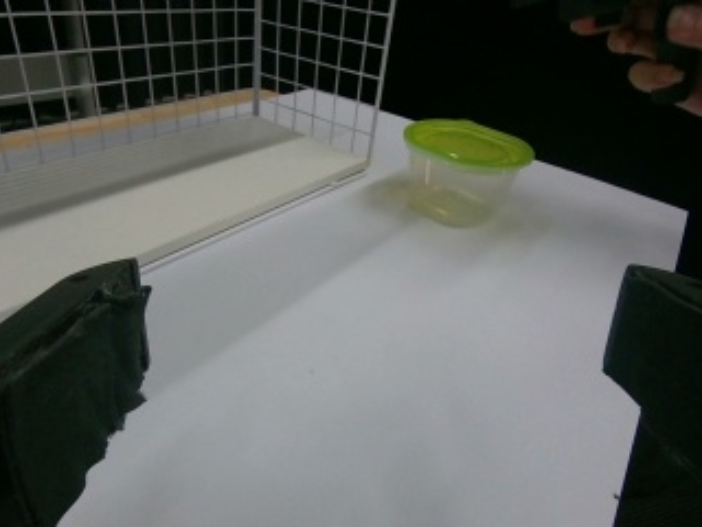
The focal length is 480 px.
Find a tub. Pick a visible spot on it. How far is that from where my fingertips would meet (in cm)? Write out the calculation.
Where the fingertips would meet: pixel (372, 295), depth ≈ 11.4 cm
Tub: pixel (466, 170), depth ≈ 35.3 cm
Ahead = object depth - fingertip depth = 35.3 - 11.4 = 23.9 cm
Right of the fingertips ≈ 9.0 cm
Down from the fingertips ≈ -7.7 cm
Straight-line distance = √(ahead² + right² + down²) = √(23.9² + 9.0² + (-7.7)²) = 26.7 cm
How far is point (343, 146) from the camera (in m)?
0.51
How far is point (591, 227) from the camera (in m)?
0.42
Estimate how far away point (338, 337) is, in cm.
26.9
